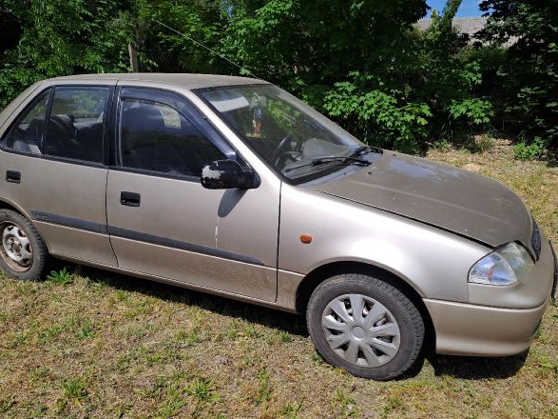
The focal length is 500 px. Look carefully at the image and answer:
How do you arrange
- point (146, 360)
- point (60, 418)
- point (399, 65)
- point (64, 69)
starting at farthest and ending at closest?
point (64, 69) → point (399, 65) → point (146, 360) → point (60, 418)

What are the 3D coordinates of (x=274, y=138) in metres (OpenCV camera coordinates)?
(-0.03, -0.47, 3.33)

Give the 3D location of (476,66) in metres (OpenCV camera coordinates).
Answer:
(3.08, -2.23, 7.77)

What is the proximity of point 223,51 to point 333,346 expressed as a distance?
609cm

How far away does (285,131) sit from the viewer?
3.48 m

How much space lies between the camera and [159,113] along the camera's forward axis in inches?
129

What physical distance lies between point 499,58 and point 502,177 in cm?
318

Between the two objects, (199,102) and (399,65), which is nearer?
(199,102)

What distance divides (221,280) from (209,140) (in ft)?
2.90

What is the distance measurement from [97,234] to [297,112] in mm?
1708

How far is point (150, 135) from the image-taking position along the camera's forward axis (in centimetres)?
329

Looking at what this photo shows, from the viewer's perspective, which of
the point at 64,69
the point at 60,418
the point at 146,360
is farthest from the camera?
the point at 64,69

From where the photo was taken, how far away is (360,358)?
2.86 m

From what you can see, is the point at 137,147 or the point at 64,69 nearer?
the point at 137,147

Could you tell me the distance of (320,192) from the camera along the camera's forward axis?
283 centimetres

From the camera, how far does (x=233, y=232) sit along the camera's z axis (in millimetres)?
2993

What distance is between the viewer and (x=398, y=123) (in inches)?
275

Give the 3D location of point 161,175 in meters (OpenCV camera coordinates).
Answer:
(-0.76, -0.22, 3.20)

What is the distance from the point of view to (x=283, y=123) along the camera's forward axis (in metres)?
3.55

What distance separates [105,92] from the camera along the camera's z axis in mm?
3463

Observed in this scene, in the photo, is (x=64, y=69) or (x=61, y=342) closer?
(x=61, y=342)

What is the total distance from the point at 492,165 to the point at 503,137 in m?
1.25

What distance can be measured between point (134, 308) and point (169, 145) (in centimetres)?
130
